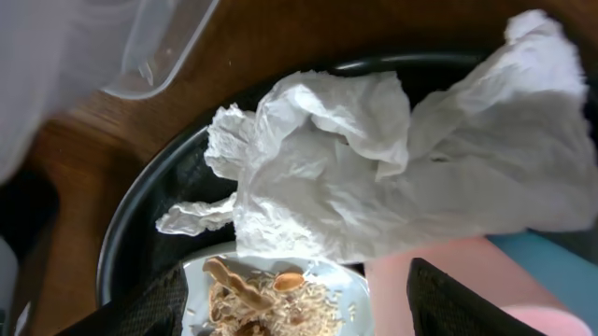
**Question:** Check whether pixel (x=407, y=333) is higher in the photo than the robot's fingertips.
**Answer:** no

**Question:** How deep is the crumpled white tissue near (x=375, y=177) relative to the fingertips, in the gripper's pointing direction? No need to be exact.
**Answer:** 0.04 m

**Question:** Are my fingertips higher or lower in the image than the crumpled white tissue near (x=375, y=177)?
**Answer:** lower

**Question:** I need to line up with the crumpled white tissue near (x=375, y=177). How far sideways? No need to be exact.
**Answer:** right by 0.03 m

